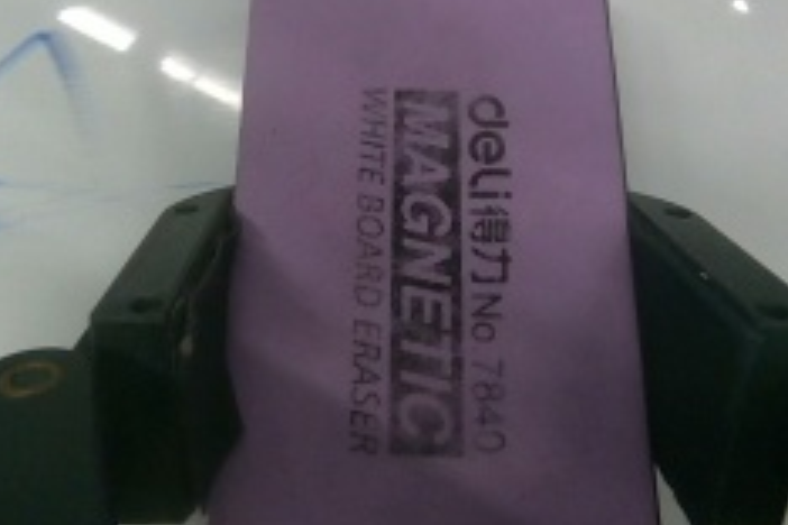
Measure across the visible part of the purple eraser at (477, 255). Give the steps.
Physical span ≈ 4.3 cm
Edge pixels: (237, 255), (628, 255)
Span in pixels = 628 - 237 = 391 px
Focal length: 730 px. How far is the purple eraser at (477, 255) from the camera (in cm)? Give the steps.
Distance from the camera = focal length * physical span / span in pixels = 730 * 4.3 / 391 = 8.0 cm
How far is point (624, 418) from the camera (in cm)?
7.5
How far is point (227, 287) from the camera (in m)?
0.081
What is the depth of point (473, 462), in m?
0.075
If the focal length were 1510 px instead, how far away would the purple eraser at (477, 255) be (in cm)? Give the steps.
Distance from the camera = focal length * physical span / span in pixels = 1510 * 4.3 / 391 = 16.6 cm
